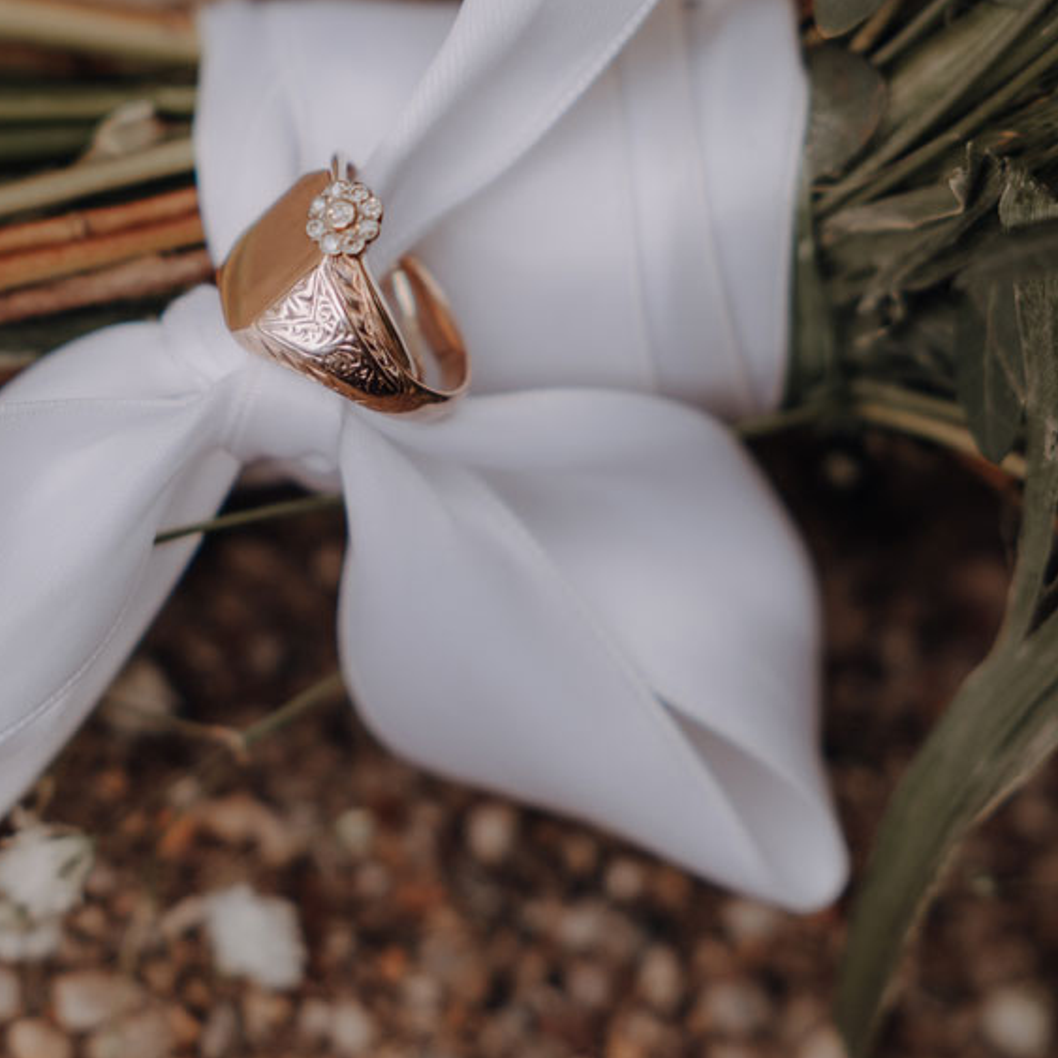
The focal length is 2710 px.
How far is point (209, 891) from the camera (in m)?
0.254
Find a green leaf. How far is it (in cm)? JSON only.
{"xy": [1004, 748], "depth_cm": 21.8}
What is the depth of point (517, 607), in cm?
22.9
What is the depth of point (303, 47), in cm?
23.8
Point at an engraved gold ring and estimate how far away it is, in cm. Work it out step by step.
Pixel: (341, 301)
Edge pixels: (258, 218), (448, 403)
Apparent size = √((448 − 258)² + (403 − 218)²) = 265 px
Actual size ≈ 2.1 cm
Distance = focal length × actual size / apparent size = 2710 × 2.1 / 265 = 21.5 cm
